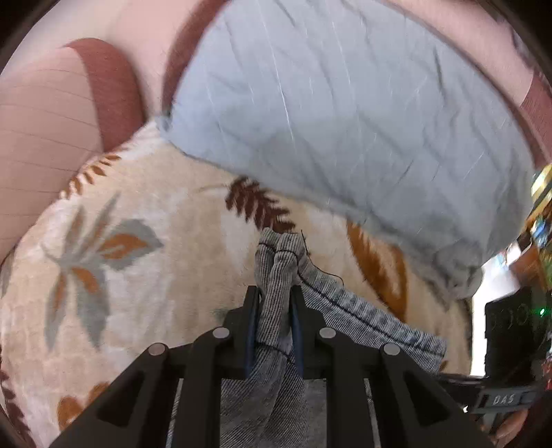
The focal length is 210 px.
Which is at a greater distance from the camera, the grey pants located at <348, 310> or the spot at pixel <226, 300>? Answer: The spot at pixel <226, 300>
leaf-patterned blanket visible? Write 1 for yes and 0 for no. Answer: 1
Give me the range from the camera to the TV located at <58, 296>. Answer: I can't see the TV here.
